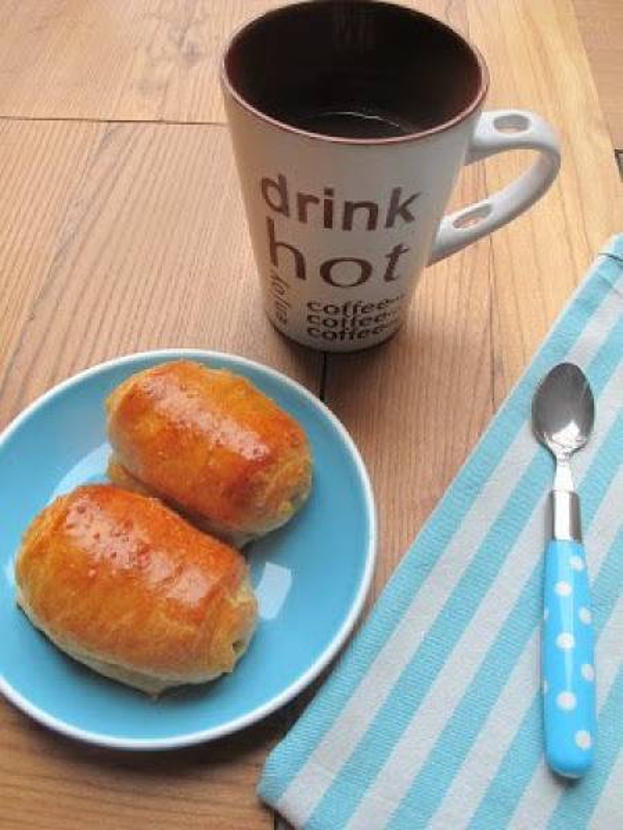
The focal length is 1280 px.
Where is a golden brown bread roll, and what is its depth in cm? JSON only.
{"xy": [134, 589], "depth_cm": 42.7}
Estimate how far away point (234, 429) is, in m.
0.459
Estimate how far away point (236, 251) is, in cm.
57.6
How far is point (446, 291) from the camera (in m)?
0.566
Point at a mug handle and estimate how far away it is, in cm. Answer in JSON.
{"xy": [514, 192], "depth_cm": 50.9}
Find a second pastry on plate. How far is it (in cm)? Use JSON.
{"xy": [209, 448], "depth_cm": 45.5}
